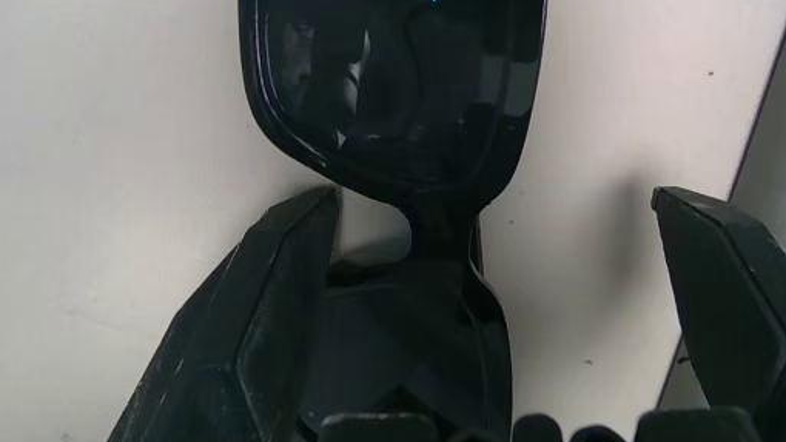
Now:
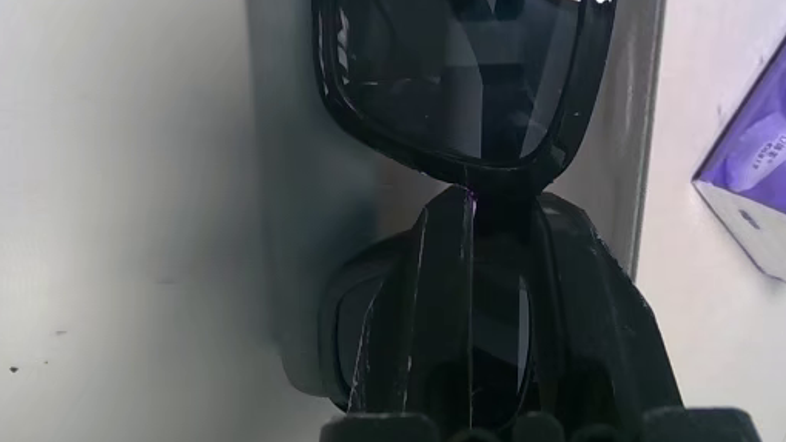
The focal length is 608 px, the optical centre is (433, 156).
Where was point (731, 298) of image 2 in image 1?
out of view
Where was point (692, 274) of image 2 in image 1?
out of view
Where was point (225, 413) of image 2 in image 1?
out of view
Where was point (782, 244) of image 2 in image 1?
out of view
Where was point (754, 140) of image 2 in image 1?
out of view
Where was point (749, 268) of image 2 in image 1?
out of view
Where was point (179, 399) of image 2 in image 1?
out of view
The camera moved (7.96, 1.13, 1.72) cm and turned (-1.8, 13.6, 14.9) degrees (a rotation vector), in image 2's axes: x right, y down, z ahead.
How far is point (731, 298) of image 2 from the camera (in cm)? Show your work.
Same point in image 1: out of view, so can't triangulate
Depth by eye ≈ 29.2 cm
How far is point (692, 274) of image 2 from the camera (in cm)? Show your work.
Same point in image 1: out of view, so can't triangulate
Depth by eye ≈ 26.9 cm
